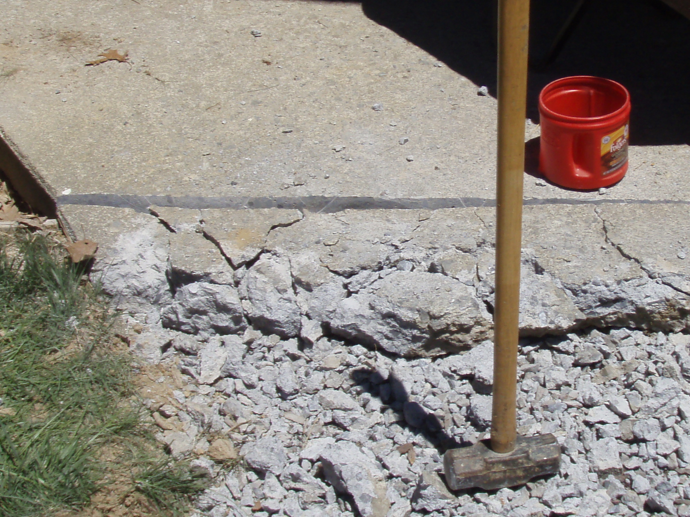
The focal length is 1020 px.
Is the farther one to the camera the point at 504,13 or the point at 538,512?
the point at 538,512

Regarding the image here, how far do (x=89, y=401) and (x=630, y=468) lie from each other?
4.04 ft

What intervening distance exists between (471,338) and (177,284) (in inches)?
29.1

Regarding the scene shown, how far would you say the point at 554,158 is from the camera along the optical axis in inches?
107

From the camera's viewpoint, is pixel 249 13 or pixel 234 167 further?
pixel 249 13

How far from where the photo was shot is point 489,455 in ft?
7.30

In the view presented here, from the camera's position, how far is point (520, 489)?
2262mm

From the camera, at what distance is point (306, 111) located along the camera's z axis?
123 inches

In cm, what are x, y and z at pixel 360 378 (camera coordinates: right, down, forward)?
(4, 29, 253)

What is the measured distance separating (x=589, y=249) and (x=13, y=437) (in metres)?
1.38

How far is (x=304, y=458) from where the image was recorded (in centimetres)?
236

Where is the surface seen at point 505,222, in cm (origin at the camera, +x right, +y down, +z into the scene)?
(30, -7, 192)

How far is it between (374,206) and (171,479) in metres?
0.86

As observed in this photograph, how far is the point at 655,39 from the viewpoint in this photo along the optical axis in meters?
3.48

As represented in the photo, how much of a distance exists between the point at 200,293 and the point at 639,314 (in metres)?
1.08

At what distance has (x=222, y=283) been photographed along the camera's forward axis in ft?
8.39

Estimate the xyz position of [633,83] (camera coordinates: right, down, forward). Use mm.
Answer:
(937, -568, 3236)

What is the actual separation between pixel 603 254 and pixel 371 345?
0.62m

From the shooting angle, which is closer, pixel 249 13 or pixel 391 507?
pixel 391 507

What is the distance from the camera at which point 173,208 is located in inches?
107

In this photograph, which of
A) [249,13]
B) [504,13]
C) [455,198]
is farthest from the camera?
[249,13]

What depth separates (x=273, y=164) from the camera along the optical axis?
289cm

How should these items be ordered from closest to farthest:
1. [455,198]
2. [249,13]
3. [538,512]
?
[538,512], [455,198], [249,13]
